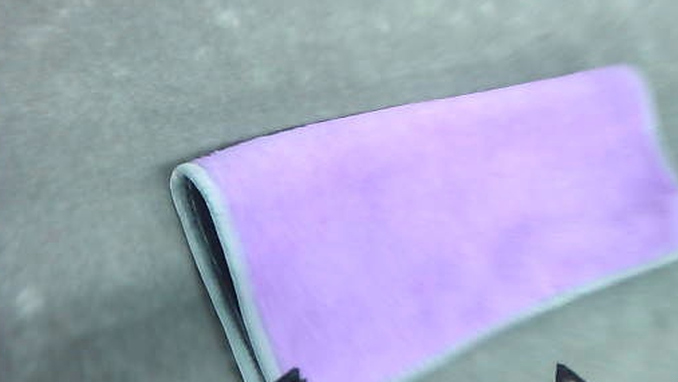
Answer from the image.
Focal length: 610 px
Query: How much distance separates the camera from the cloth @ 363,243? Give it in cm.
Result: That's 25.8 centimeters.
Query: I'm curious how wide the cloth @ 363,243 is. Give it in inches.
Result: Probably around 4.4 inches.
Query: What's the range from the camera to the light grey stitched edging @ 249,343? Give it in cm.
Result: 23.0 centimeters from the camera.
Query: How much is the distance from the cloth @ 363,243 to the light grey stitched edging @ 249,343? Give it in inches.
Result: roughly 2.4 inches
